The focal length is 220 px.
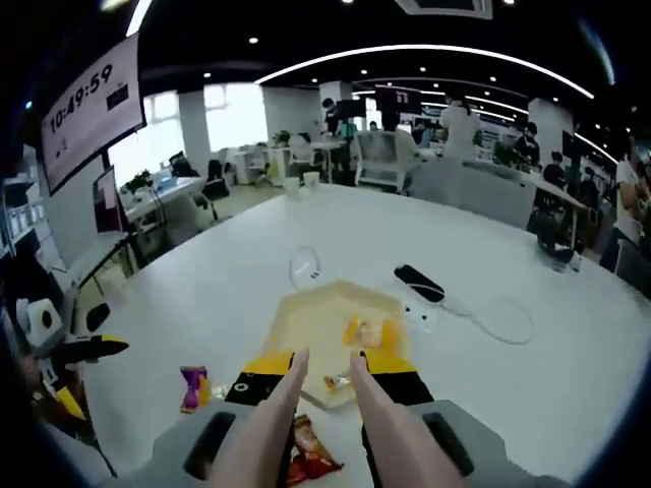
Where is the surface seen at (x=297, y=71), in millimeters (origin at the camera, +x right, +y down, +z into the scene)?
(-815, -4634, 4031)

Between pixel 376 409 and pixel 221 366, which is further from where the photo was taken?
pixel 221 366

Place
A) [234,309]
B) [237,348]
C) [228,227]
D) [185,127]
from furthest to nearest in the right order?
[185,127], [228,227], [234,309], [237,348]

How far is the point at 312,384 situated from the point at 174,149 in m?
4.960

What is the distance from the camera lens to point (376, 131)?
174.8 centimetres

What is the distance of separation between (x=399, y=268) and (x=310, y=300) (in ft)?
0.640

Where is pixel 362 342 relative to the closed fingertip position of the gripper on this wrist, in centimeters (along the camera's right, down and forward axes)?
(3.7, 7.4, 16.2)

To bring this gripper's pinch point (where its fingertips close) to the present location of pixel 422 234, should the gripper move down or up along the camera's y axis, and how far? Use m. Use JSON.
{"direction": "up", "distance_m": 0.107}

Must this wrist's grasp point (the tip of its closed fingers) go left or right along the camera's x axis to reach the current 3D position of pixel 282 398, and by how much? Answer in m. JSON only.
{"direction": "left", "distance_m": 0.028}

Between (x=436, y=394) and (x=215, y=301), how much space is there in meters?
0.423

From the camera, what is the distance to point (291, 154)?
3333 millimetres

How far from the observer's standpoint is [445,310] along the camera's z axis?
1.108 feet

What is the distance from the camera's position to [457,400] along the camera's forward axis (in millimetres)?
199

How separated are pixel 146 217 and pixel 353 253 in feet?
13.406

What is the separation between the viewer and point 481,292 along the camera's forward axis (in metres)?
0.360

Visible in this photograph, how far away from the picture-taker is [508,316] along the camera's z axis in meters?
0.295

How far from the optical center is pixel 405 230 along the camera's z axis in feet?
1.964

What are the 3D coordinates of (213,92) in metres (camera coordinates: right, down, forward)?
(-2.645, -3.655, 3.342)

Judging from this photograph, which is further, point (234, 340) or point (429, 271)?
point (429, 271)

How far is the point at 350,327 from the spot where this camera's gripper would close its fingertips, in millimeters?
188

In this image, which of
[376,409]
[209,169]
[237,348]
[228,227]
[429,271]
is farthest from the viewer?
[209,169]

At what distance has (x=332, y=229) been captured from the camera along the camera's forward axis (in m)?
0.623

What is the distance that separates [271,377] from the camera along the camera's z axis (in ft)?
0.245

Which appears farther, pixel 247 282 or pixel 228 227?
pixel 228 227

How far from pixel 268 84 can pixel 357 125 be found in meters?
3.123

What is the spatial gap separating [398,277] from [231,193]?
14.038ft

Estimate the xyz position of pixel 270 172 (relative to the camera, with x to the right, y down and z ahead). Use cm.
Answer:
(-115.4, -156.0, 388.7)
